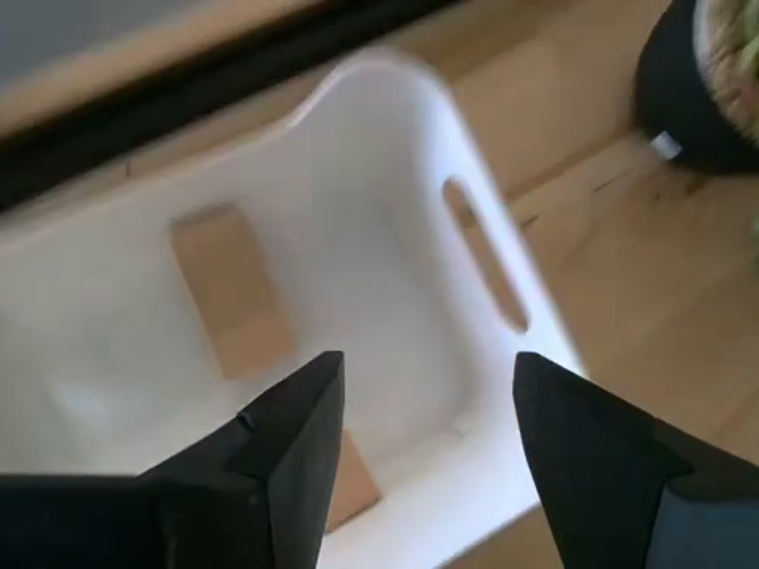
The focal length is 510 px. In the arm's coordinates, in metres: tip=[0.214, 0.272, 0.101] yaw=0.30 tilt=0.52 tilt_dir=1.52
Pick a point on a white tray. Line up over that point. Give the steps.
White tray: pixel (51, 370)
Spot straight below the gripper: (364, 368)
Offset right in the image ≈ -0.121 m
Offset up in the image ≈ 0.000 m
Image right, in the arm's axes = (cos(yaw), sin(yaw)) = (cos(0.30), sin(0.30)) = (0.955, 0.296)
Image up, in the arm's axes = (-sin(yaw), cos(yaw)) = (-0.296, 0.955)
Move = offset right · image right + offset up · image up = -0.121 · (0.955, 0.296) + 0.000 · (-0.296, 0.955) = (-0.116, -0.036) m
Target = tip + move = (0.214, 0.272) + (-0.116, -0.036) = (0.098, 0.236) m
Distance to move = √((-0.116)² + (-0.036)²) = 0.121 m
Lined up to begin with (within 0.02 m)? 0.121 ≥ 0.02, so no
